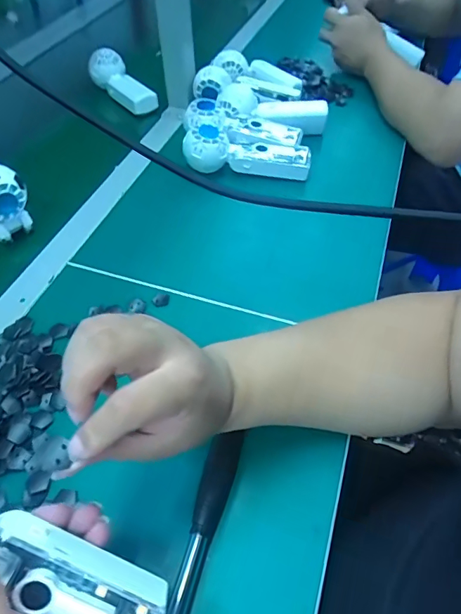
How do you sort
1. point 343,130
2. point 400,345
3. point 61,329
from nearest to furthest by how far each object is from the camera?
point 400,345 → point 61,329 → point 343,130

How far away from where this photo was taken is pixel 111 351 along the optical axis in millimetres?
220

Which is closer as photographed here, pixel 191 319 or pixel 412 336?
pixel 412 336

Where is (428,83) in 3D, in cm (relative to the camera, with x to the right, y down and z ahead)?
(27.2, -30.7, 60.2)

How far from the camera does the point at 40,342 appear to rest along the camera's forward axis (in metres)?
0.44

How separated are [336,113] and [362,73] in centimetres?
13.5

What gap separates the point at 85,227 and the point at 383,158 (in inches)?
18.40

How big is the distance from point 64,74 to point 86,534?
33.86 inches

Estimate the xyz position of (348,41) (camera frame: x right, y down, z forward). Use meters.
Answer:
(0.203, -0.458, 0.754)

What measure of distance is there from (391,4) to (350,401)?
2.765 feet

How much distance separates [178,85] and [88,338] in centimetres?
62.9

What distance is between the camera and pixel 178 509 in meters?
0.33

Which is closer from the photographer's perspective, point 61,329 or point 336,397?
point 336,397

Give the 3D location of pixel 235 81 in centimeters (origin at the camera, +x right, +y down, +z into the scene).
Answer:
(0.8, -35.1, 68.2)

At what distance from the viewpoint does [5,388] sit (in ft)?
1.33

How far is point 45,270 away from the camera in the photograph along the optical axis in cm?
50.2

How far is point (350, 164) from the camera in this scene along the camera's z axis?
2.312 ft

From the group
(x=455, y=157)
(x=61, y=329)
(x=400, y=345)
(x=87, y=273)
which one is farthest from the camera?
(x=455, y=157)

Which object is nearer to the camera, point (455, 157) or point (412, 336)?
point (412, 336)

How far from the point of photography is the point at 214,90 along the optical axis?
67.9 centimetres

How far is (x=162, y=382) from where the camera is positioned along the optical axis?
0.23 meters

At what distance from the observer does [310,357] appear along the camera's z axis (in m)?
0.34

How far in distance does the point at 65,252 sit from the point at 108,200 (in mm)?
80
